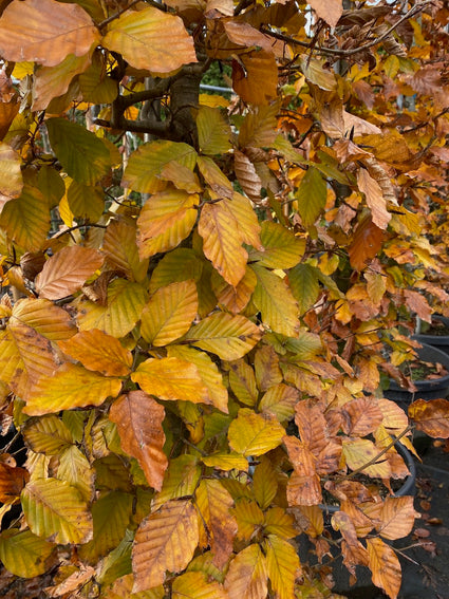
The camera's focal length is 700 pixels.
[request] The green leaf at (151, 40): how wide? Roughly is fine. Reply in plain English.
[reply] The green leaf at (151, 40) has a width of 5 centimetres.
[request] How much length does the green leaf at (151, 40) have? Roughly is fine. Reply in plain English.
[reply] The actual length of the green leaf at (151, 40) is close to 7 centimetres.
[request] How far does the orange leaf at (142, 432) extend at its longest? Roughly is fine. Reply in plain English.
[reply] Along its longest axis, the orange leaf at (142, 432) measures 8 centimetres.
